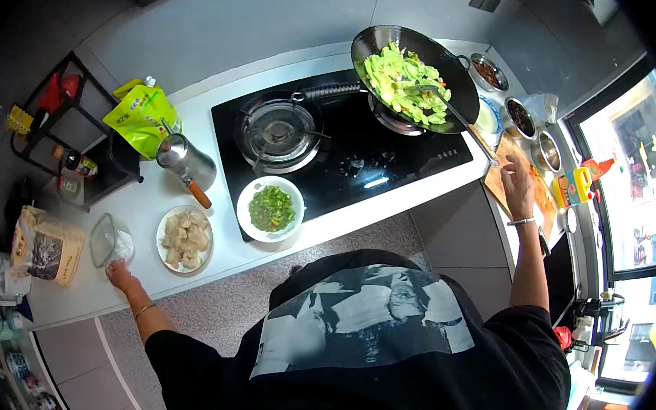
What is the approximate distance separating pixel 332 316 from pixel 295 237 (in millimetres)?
350

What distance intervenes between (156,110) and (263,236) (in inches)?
17.49

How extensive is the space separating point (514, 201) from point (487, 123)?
0.536 meters

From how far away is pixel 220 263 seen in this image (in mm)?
544

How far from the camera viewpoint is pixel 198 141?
25.06 inches

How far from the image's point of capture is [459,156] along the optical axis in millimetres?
696

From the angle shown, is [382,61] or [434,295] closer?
[434,295]

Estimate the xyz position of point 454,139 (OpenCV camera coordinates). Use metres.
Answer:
(0.438, -0.230, 0.726)

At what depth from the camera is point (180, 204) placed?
55.0 centimetres

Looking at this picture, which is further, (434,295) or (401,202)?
(401,202)

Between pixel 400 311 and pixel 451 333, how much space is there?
0.193 ft

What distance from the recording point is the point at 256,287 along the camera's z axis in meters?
1.316

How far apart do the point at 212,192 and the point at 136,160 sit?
0.309m

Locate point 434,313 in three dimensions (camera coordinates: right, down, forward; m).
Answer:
(0.113, 0.112, 0.215)

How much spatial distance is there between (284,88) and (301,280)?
55.8 cm

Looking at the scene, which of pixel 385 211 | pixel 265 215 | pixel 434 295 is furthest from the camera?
pixel 385 211

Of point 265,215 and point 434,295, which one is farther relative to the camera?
point 265,215

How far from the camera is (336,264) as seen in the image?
1.332 feet

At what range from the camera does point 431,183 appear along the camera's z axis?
665 millimetres

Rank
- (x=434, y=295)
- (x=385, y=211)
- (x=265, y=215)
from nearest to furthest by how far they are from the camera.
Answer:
(x=434, y=295) → (x=265, y=215) → (x=385, y=211)

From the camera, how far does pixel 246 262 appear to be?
563 mm

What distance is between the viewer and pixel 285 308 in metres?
0.281

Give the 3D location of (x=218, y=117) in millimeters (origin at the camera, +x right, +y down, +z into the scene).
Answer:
(-332, -271, 642)
